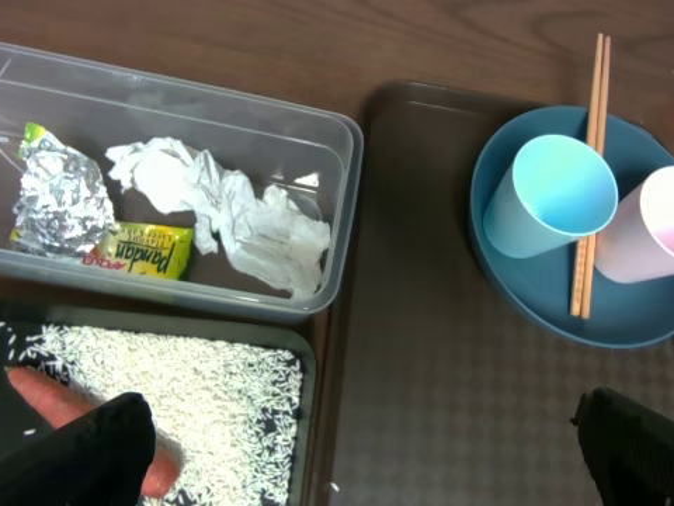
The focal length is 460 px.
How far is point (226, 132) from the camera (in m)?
0.32
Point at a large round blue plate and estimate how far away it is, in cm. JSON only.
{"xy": [642, 311], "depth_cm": 36.1}
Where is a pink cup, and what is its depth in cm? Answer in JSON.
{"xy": [673, 234], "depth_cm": 35.9}
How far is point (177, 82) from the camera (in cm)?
28.5
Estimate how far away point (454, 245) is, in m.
0.38
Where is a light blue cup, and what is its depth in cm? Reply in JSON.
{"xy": [553, 201], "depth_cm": 36.0}
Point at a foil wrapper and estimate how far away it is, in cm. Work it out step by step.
Position in the image: (65, 205)
Edges: (22, 189), (108, 197)
Size in pixels = sqrt((108 - 22)^2 + (197 - 189)^2) = 86 px
True size: about 6.1 cm
Depth = focal length * true size / size in pixels = 460 * 6.1 / 86 = 32.6 cm
